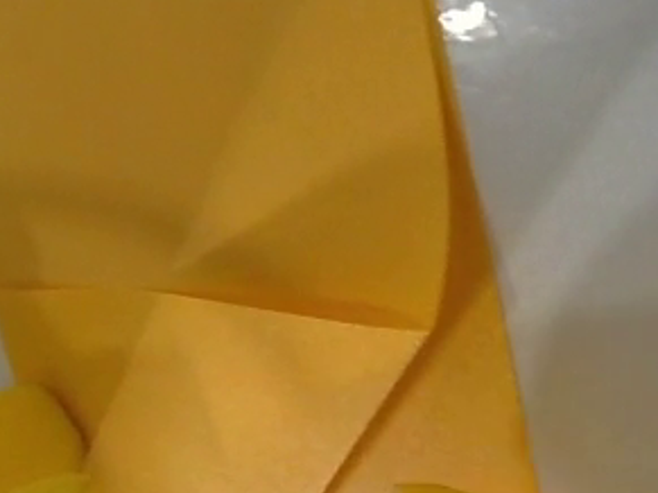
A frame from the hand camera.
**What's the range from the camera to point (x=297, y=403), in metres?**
0.11 metres

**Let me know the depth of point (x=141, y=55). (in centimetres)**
11 centimetres

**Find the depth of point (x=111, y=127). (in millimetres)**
115 millimetres

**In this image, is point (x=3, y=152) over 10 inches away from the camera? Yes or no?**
no

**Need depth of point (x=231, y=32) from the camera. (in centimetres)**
10 centimetres

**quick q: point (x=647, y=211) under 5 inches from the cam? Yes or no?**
yes

